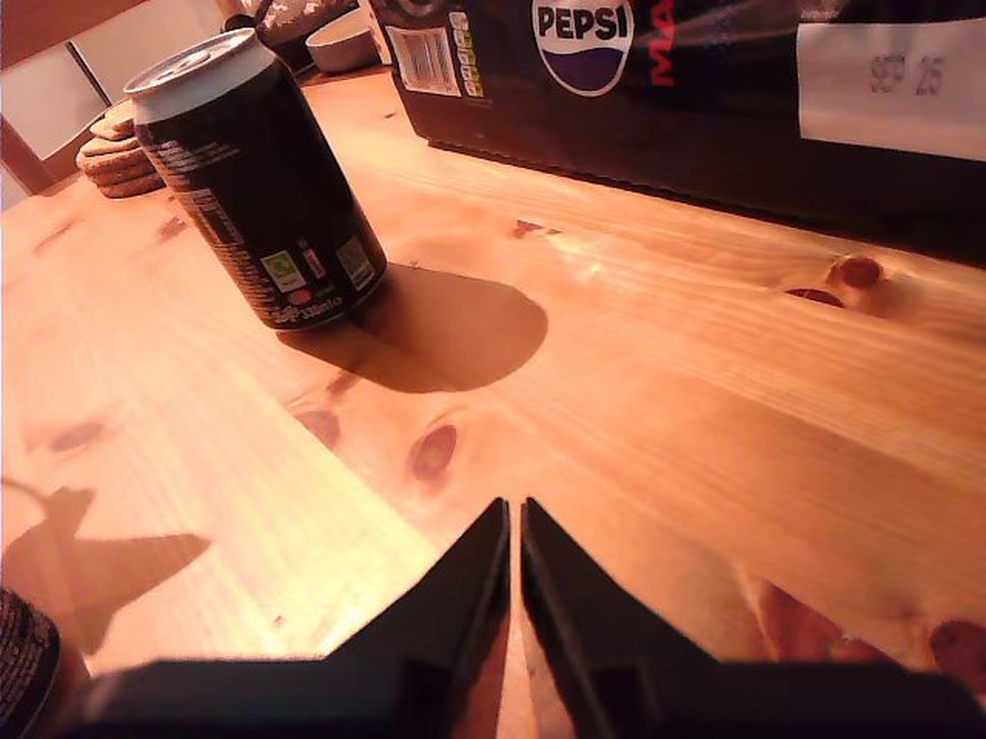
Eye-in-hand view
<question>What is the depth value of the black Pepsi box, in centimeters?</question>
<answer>21.8 centimetres</answer>
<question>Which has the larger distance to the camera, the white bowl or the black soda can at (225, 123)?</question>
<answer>the white bowl</answer>
